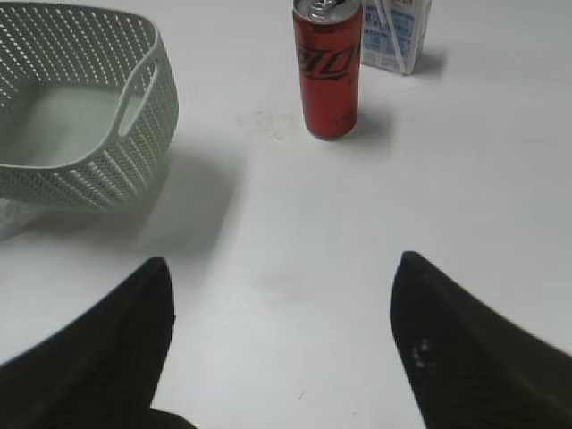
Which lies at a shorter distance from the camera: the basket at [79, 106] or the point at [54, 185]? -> the point at [54, 185]
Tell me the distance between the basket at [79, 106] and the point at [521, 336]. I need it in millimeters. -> about 447 mm
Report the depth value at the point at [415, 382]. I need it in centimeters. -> about 10.6 cm
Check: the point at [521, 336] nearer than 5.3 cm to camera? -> no
